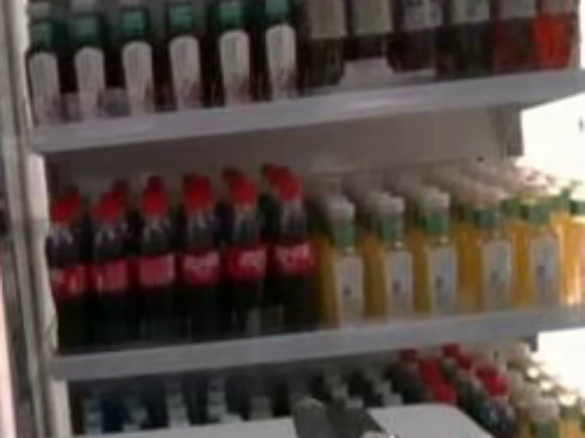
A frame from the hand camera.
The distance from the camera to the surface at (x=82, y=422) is 51 inches.
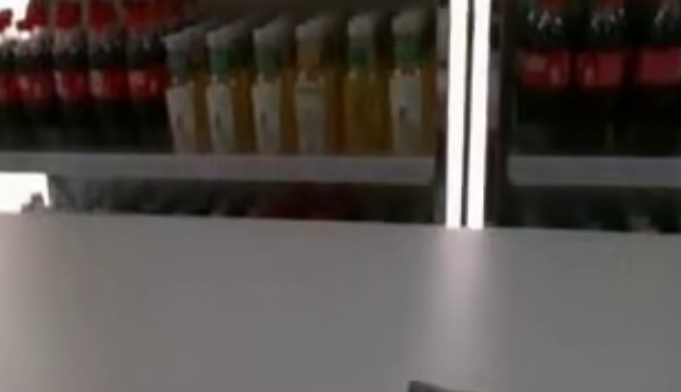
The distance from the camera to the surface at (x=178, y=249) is 23 inches.
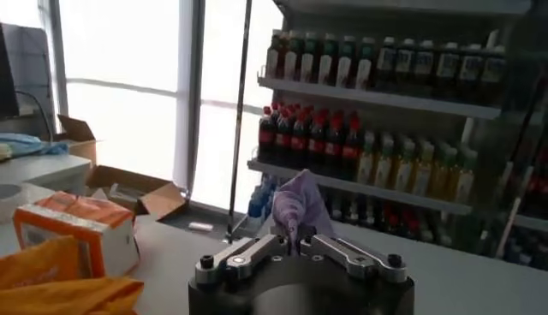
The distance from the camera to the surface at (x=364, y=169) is 44 inches.
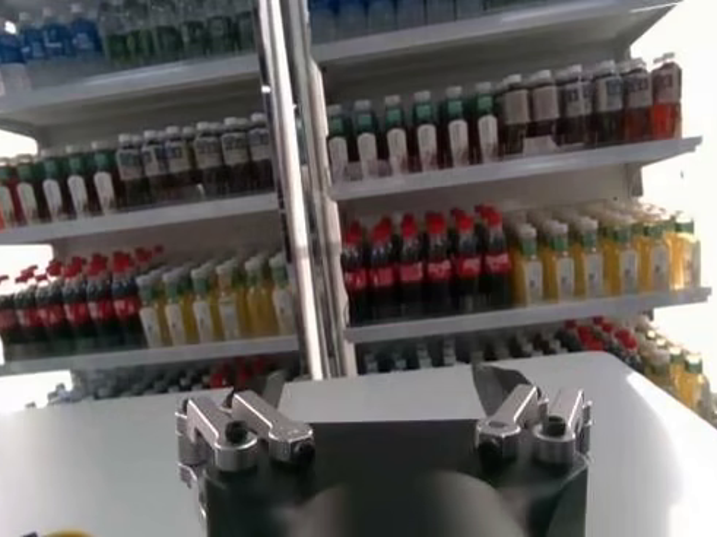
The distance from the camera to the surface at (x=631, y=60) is 45 inches.
